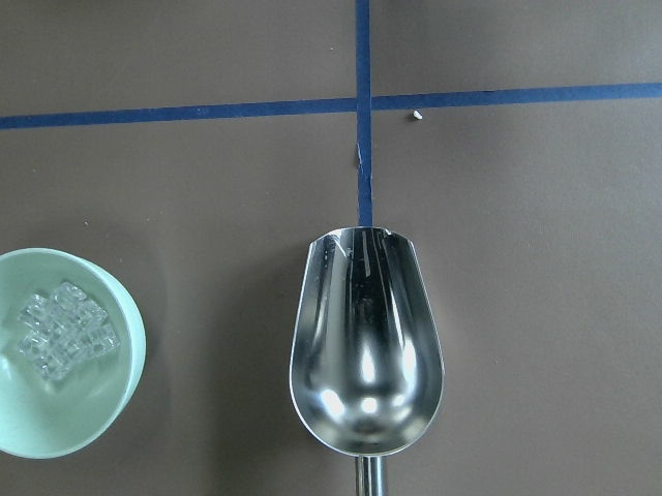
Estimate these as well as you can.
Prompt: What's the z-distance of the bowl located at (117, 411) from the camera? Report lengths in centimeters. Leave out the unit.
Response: 31

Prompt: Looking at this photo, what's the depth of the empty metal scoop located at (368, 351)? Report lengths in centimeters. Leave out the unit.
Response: 31

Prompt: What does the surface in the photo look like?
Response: It is a flat, grey-brown surface marked with crossing lines of blue tape.

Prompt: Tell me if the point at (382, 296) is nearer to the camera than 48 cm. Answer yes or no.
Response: Yes

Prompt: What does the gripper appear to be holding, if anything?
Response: Apparently a shiny metal scoop

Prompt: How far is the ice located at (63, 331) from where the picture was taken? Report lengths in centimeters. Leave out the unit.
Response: 36

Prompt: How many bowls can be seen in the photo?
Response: There is one bowl in view.

